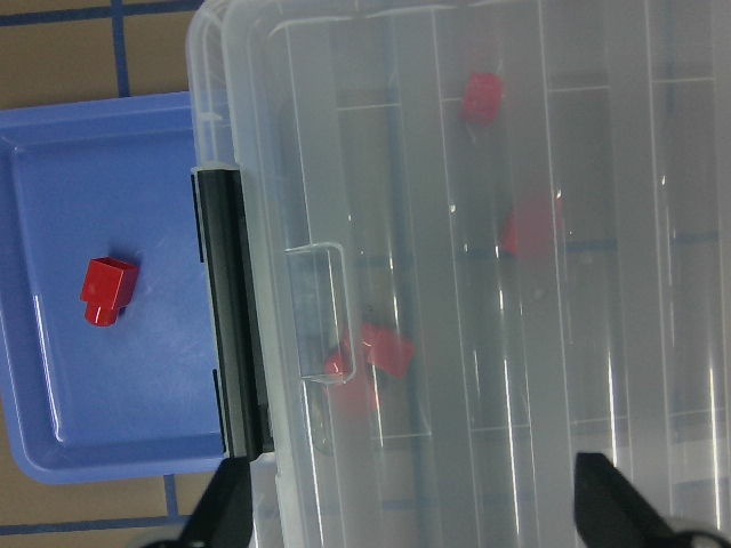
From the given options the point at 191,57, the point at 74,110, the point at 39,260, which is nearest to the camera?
the point at 191,57

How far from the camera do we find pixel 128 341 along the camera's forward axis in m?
0.48

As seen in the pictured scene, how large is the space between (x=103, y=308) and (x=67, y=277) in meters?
0.06

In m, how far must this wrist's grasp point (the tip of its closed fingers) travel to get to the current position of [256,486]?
0.20

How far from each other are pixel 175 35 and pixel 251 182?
234mm

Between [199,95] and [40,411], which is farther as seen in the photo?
[40,411]

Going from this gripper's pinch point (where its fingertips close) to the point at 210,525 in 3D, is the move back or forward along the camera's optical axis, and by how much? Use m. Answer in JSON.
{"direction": "back", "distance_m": 0.049}

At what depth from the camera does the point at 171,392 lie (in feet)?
1.61

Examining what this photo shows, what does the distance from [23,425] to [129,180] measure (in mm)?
237

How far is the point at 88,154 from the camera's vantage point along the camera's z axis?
0.47 meters

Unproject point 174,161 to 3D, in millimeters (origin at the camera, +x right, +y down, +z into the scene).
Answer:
(-172, -101, 468)

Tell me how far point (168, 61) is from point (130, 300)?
0.21m

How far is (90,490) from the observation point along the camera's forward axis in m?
0.50

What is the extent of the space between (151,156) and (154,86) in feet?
0.20

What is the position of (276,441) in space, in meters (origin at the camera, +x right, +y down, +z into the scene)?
(-0.057, 0.102, 0.328)

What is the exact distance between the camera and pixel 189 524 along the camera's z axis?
0.11 metres

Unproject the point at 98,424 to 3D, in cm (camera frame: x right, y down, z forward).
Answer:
(-25.1, 13.8, 49.3)

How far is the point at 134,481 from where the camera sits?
19.69 inches

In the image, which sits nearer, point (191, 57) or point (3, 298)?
point (191, 57)

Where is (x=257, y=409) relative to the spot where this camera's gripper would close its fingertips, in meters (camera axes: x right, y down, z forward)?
(-0.079, 0.023, 0.160)

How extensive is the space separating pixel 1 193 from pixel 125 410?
22.0cm

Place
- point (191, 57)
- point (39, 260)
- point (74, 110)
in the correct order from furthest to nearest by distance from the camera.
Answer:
1. point (39, 260)
2. point (74, 110)
3. point (191, 57)

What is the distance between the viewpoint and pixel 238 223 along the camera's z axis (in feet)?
1.02

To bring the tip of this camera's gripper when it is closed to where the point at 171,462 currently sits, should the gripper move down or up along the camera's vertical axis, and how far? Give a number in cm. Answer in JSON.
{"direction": "down", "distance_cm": 11.0}

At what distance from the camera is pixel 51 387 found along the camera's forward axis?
1.604 feet

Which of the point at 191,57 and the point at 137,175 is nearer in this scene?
the point at 191,57

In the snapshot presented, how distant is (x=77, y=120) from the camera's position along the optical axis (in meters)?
0.44
